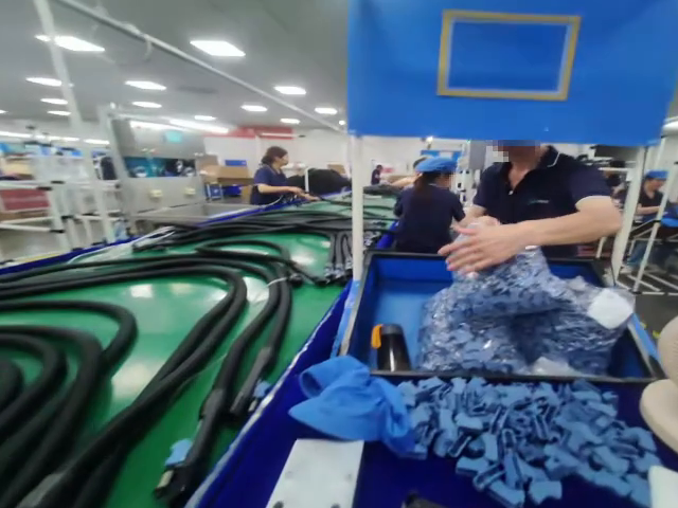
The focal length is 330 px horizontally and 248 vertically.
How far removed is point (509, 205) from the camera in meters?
1.07

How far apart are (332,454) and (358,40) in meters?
1.07

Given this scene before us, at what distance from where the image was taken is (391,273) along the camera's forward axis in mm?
1033

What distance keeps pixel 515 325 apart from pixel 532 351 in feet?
0.28

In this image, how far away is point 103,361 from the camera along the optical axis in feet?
2.87

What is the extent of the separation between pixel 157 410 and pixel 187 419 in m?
0.08

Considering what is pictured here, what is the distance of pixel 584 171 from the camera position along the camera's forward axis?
856mm

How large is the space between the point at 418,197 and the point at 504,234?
4.590 ft

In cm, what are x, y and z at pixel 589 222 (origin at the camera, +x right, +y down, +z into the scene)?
(52.3, -8.6, 59.2)

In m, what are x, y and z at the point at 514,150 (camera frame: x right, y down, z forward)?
(0.567, -0.451, 0.968)

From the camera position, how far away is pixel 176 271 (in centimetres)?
174.5

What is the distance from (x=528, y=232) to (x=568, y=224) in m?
0.10

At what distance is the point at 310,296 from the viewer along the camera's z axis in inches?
49.87

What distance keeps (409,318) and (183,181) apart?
3.41 meters

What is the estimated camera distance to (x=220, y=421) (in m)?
0.63

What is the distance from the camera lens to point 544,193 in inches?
37.04

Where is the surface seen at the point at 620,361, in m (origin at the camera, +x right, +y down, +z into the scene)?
(0.610, 0.318, 0.609)

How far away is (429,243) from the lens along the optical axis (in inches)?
79.29
